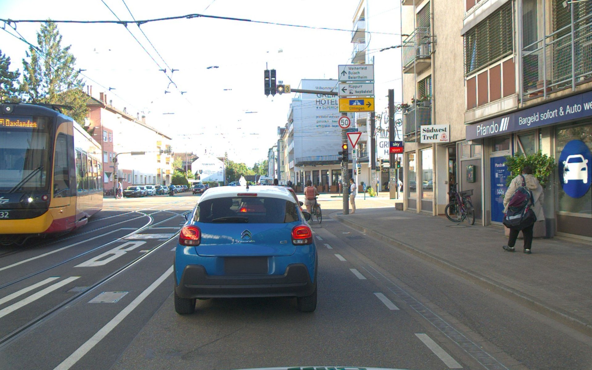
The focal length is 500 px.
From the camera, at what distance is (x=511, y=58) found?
1216 cm

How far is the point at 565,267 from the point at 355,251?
488 centimetres

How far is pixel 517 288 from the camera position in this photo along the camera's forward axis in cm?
672

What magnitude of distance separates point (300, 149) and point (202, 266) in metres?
68.9

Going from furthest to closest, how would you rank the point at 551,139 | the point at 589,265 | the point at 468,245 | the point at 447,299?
the point at 551,139
the point at 468,245
the point at 589,265
the point at 447,299

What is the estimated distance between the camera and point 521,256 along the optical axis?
900cm

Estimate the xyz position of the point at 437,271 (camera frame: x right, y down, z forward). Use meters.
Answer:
(2.35, 1.47, 8.59)

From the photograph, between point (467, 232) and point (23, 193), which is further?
point (467, 232)

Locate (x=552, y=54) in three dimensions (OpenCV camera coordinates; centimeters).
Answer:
(569, -274, 1124)

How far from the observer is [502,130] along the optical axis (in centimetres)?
1284

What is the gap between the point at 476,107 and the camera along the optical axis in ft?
46.2

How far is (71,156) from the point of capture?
44.6 feet

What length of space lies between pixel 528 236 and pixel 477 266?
159 cm

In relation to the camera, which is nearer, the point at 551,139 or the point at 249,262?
the point at 249,262

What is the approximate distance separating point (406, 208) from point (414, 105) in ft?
18.2

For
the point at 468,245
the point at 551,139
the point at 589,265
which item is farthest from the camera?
the point at 551,139

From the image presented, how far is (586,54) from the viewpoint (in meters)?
9.41

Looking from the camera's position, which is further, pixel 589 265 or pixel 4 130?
pixel 4 130

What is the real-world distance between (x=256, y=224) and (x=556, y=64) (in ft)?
30.0

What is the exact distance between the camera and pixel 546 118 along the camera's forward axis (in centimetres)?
1087

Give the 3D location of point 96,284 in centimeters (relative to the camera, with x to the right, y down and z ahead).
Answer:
(-319, 152, 775)

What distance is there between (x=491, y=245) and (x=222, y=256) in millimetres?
7037

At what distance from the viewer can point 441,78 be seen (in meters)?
18.4
